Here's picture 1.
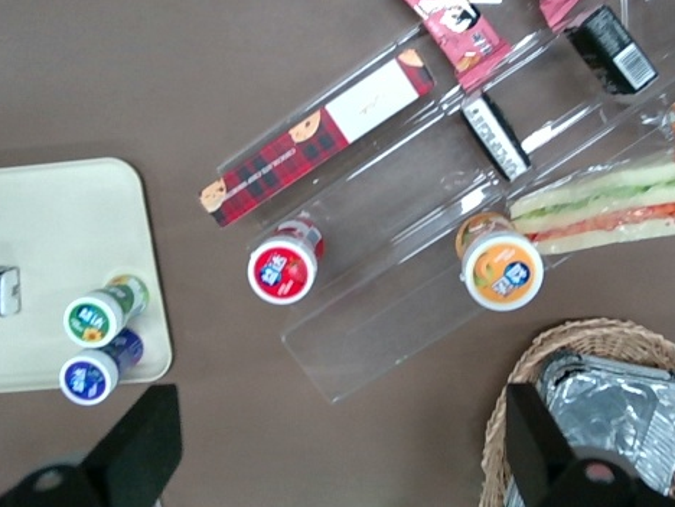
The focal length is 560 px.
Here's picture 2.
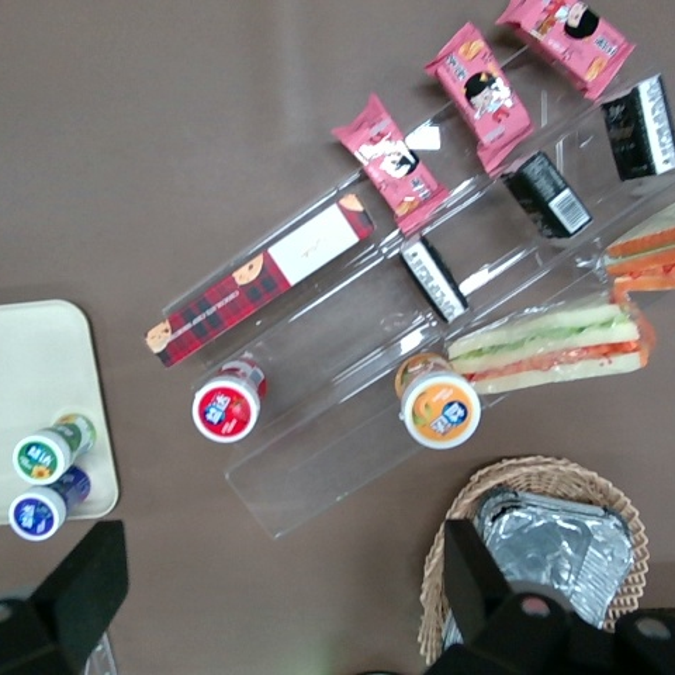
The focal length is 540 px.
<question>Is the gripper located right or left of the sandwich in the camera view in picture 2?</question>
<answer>left</answer>
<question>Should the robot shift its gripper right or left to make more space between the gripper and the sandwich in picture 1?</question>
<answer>left</answer>
